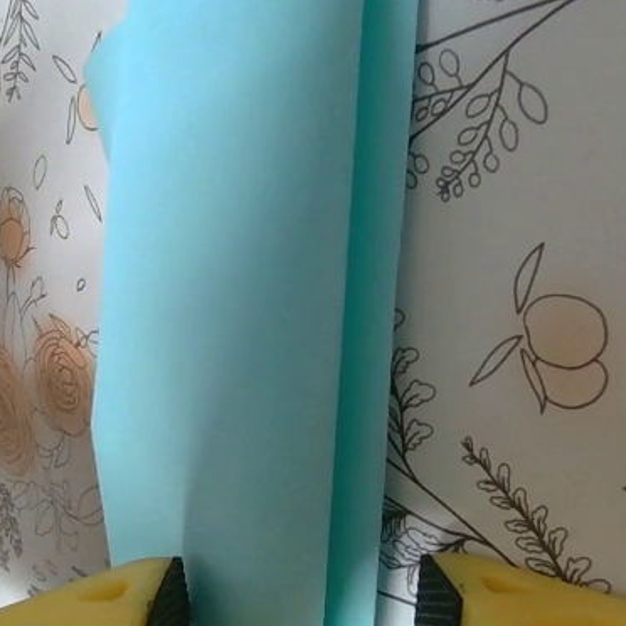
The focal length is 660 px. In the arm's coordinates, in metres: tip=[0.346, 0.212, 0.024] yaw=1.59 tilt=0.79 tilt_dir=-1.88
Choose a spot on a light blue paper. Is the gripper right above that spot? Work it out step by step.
Light blue paper: pixel (222, 83)
Where the gripper would land: (306, 584)
Error right in the image ≈ -0.006 m
Error up in the image ≈ 0.067 m
Image right, in the arm's axes = (cos(yaw), sin(yaw)) = (cos(1.59), sin(1.59)) = (-0.019, 1.000)
Image up, in the arm's axes = (-sin(yaw), cos(yaw)) = (-1.000, -0.019)
Move = error right × image right + error up × image up = -0.006 × (-0.019, 1.000) + 0.067 × (-1.000, -0.019) = (-0.067, -0.007) m
Goal = tip + move = (0.346, 0.212) + (-0.067, -0.007) = (0.279, 0.205) m
Length of the move = √((-0.067)² + (-0.007)²) = 0.067 m
Lined up (within 0.02 m)? 0.067 ≥ 0.02, so no
